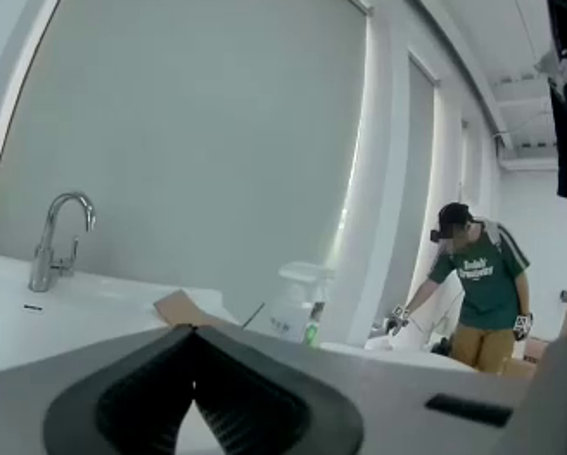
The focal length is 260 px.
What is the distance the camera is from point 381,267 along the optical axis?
1437 millimetres

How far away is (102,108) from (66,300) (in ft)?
1.973

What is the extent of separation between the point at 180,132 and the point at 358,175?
101.3cm

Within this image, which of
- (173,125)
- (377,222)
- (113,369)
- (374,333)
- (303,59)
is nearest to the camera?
(113,369)

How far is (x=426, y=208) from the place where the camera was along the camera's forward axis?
7.095 feet

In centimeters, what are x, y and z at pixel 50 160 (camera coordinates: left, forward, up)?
(68.0, 54.9, 19.9)

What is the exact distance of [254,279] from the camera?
1.129 m

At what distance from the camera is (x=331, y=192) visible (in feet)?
4.519

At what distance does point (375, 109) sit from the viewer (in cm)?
145.6

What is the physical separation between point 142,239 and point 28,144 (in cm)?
49.1

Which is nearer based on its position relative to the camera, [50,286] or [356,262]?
[50,286]

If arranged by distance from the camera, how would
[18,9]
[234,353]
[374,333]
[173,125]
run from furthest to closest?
[374,333] → [173,125] → [18,9] → [234,353]

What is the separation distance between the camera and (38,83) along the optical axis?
1.569ft

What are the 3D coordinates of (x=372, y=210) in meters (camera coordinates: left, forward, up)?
(-0.465, 1.403, 0.084)

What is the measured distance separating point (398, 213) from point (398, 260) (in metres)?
0.556

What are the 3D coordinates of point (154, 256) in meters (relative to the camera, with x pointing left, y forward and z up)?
(0.437, 0.822, -0.111)

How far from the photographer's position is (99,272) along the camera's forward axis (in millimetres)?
700

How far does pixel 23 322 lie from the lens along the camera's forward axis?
32.7 cm

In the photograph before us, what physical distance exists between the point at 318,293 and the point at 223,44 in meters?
0.983

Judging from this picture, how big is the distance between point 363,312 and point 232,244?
81.6cm

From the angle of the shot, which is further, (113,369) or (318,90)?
(318,90)

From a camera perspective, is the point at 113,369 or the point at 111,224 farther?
the point at 111,224

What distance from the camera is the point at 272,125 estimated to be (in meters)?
1.077
